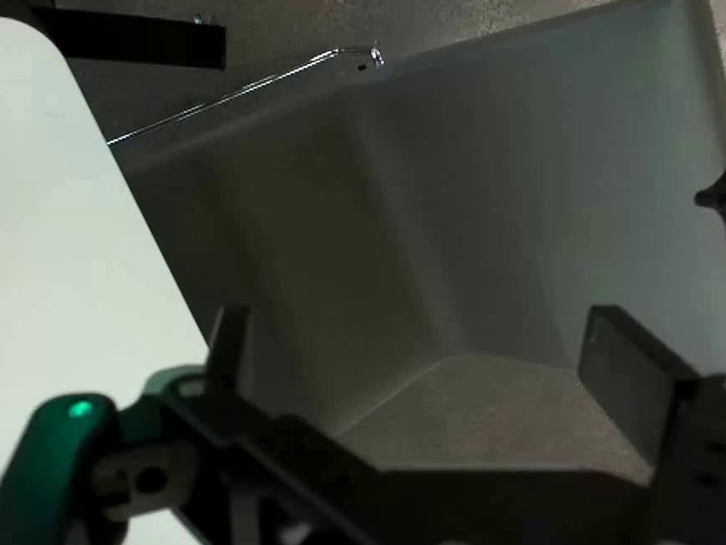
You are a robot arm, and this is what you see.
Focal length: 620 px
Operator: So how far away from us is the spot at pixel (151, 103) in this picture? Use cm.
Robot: around 119.2 centimeters
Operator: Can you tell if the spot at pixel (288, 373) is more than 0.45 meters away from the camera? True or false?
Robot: true
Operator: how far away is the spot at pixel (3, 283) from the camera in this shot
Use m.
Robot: around 0.435 meters
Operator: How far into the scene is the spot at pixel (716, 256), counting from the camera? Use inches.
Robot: around 26.3 inches
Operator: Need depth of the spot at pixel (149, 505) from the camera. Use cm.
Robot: around 11.3 centimeters
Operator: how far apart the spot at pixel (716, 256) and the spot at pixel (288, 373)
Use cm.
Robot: around 60.5 centimeters
